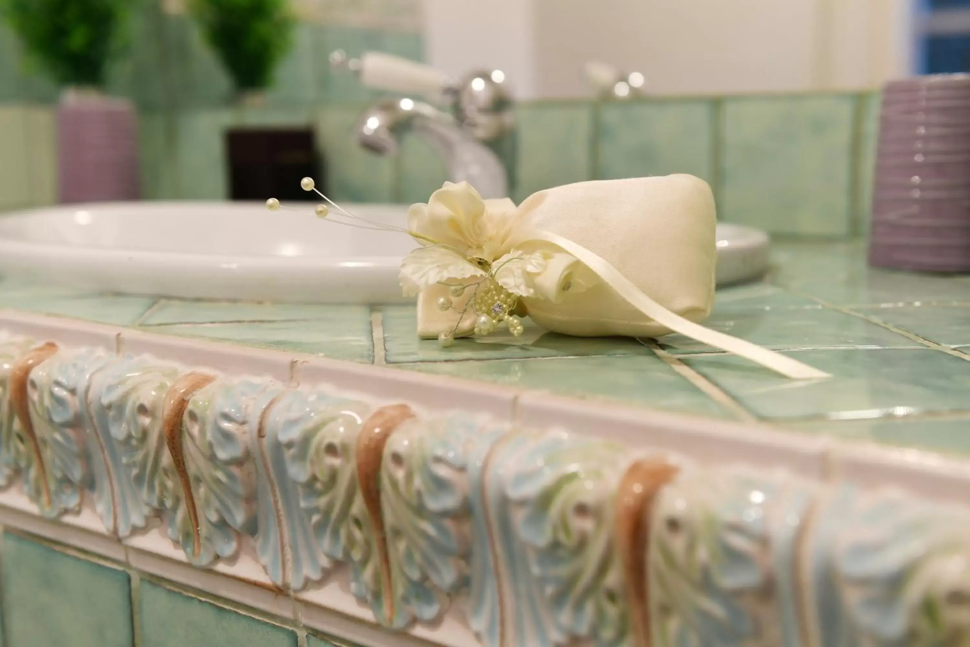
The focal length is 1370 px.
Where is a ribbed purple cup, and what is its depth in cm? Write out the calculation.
Pixel: (96, 148)
Edges: (90, 92), (102, 200)
Span in pixels = √((102 - 90)² + (200 - 92)²) = 109 px
Actual span ≈ 9.0 cm
Depth = focal length · actual span / span in pixels = 1370 · 9.0 / 109 = 113.1 cm
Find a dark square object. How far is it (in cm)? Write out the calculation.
Pixel: (272, 163)
Edges: (229, 160), (320, 167)
Span in pixels = √((320 - 229)² + (167 - 160)²) = 91 px
Actual span ≈ 7.2 cm
Depth = focal length · actual span / span in pixels = 1370 · 7.2 / 91 = 108.4 cm
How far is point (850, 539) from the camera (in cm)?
36.5
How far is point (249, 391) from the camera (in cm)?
48.4
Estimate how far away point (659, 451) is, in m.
0.409
